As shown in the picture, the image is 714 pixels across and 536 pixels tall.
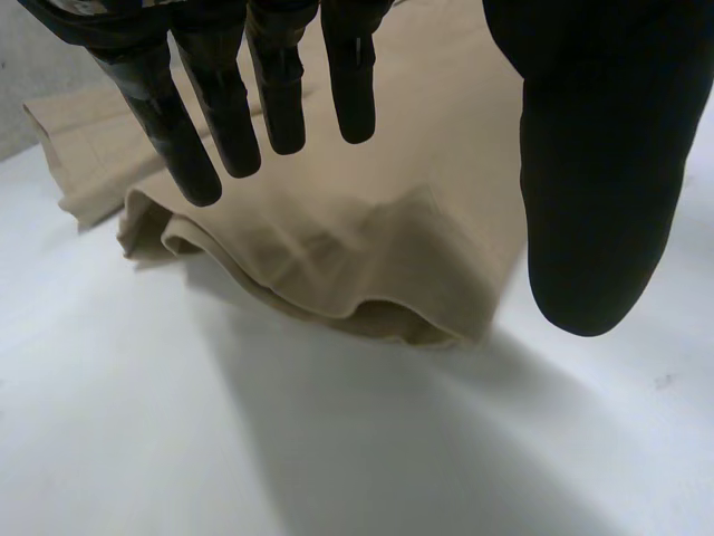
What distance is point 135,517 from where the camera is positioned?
0.138 meters

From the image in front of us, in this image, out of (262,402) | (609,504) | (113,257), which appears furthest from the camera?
(113,257)

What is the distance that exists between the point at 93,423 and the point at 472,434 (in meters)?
0.145

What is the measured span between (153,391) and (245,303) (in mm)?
52

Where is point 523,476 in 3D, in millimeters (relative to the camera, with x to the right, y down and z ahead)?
(45, 55, 118)

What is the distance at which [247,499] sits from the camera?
133 mm

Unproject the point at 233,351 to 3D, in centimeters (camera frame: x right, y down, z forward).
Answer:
(-5.1, 3.2, 17.9)

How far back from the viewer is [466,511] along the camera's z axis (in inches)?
4.52

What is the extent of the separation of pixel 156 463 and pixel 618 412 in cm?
14.9

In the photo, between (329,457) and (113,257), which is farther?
(113,257)

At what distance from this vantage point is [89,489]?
0.150m

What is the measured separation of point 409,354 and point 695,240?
112 millimetres

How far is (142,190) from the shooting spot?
8.28 inches

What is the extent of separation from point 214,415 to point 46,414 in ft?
0.273

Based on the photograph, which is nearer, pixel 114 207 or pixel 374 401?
pixel 374 401

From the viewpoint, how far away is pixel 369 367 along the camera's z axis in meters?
0.153

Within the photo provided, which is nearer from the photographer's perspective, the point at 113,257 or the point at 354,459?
the point at 354,459

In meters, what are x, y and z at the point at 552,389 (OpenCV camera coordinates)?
(0.059, 0.036, 0.132)

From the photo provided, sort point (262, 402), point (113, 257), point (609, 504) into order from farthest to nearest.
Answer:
1. point (113, 257)
2. point (262, 402)
3. point (609, 504)

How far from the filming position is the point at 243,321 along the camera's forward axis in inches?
7.47

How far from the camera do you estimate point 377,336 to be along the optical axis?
0.159 meters

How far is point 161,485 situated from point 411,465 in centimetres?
8.4

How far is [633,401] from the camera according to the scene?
12.5cm
